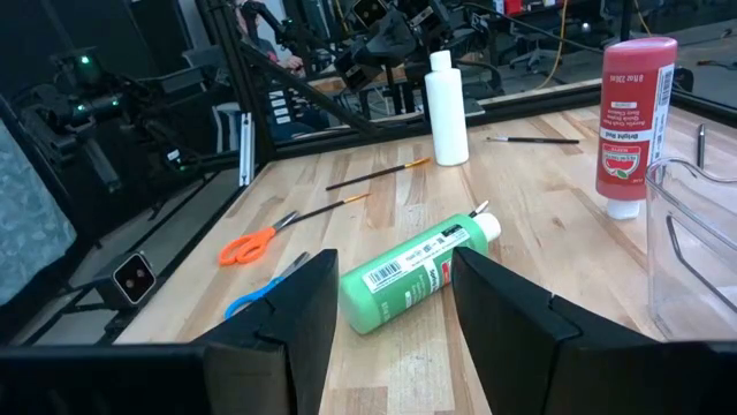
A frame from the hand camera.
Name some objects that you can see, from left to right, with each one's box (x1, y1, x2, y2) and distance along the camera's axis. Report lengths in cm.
- orange scissors: [219, 211, 298, 266]; 45.8 cm
- green paint bottle: [339, 213, 501, 334]; 29.0 cm
- red paint bottle: [597, 37, 677, 219]; 29.4 cm

